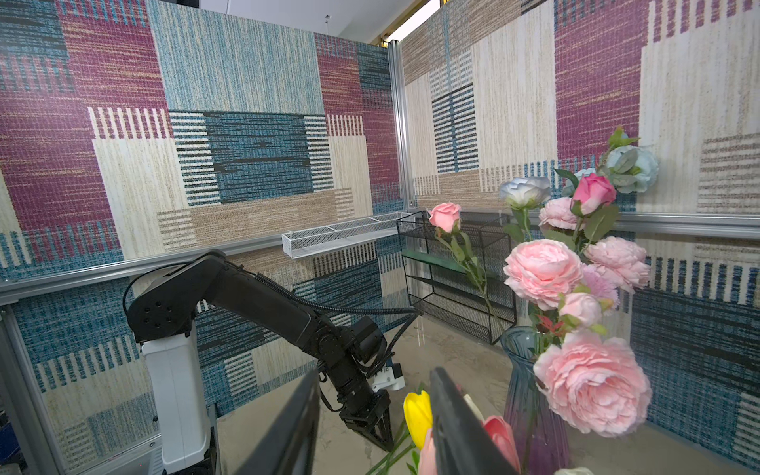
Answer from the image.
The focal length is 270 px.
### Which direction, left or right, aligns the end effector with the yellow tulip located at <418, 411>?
right

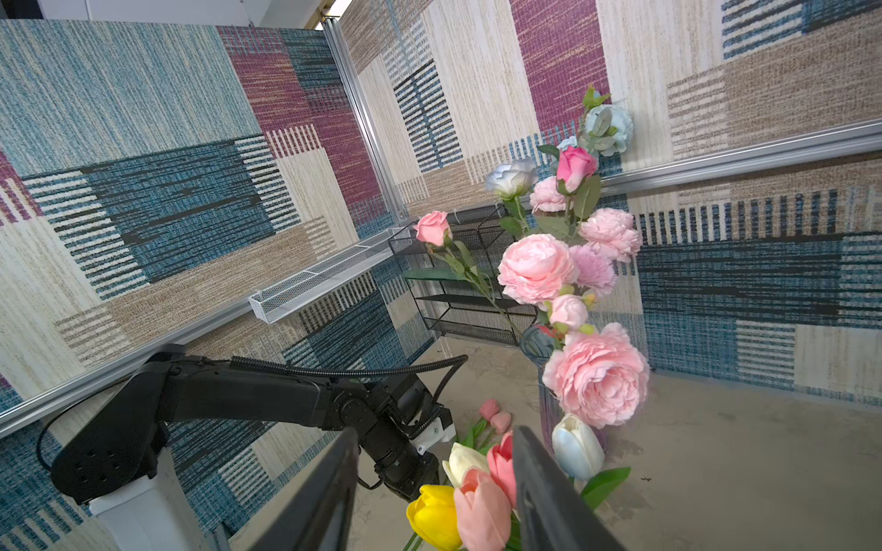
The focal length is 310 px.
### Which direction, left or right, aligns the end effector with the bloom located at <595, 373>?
right

